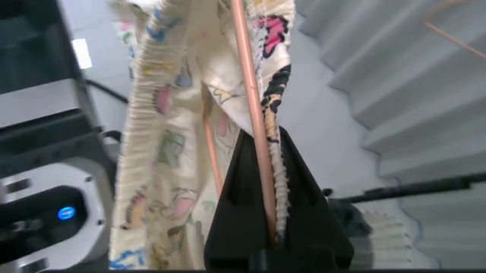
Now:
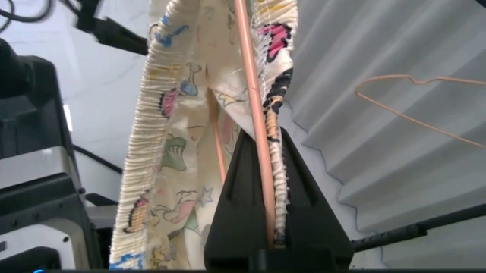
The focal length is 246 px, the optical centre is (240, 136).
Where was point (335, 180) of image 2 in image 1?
[360, 125]
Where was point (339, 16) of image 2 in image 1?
out of view
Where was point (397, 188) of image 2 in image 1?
[430, 136]
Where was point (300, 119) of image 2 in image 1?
[328, 57]
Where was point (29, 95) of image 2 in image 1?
[28, 16]
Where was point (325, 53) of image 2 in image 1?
out of view
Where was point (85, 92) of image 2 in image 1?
[96, 22]
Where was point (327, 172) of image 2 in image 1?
[353, 116]
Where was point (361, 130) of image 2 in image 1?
[399, 71]
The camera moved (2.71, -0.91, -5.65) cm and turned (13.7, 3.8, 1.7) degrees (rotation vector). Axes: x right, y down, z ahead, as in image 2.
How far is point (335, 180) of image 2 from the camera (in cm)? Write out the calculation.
In image 1: (360, 125)
Lens distortion: small
Corrected for the turn = (360, 125) rotated by (-13.7, -3.8, -1.7) degrees = (343, 181)
Disparity in x = 343 - 335 = 8 px, too small to triangulate
Estimated depth ≈ 151.4 cm
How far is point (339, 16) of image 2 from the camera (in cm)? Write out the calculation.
In image 1: out of view, so can't triangulate
Estimated depth ≈ 126.1 cm
